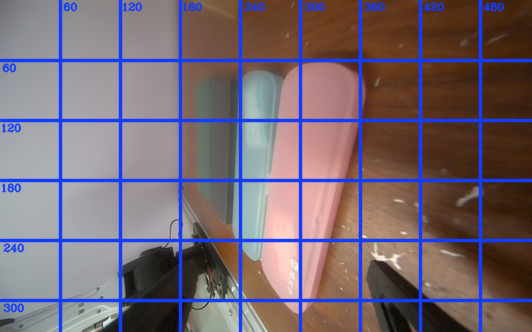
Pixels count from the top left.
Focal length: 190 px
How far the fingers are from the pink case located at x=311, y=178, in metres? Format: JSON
{"answer_m": 0.080}
